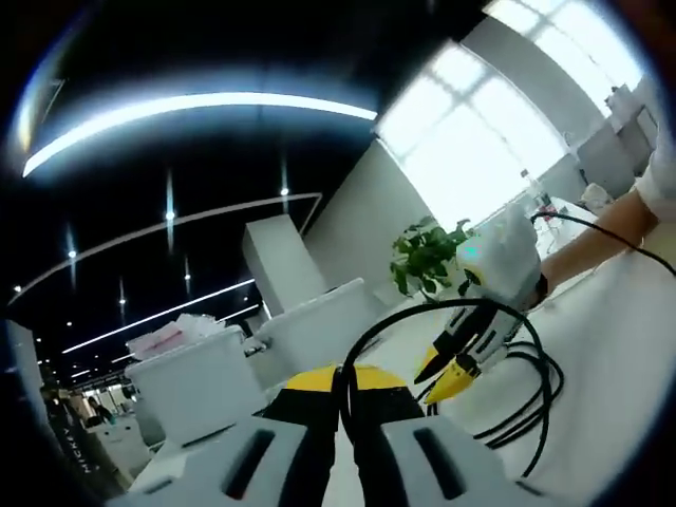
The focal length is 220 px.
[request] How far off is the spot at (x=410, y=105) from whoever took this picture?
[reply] 7.2 feet
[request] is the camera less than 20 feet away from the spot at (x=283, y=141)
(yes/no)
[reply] yes
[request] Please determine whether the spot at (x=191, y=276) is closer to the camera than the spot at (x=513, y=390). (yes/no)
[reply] no
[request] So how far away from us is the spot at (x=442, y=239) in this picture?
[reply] 2.7 feet
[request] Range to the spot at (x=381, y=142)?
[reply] 8.9 feet
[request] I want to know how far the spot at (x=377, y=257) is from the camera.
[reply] 11.0 feet
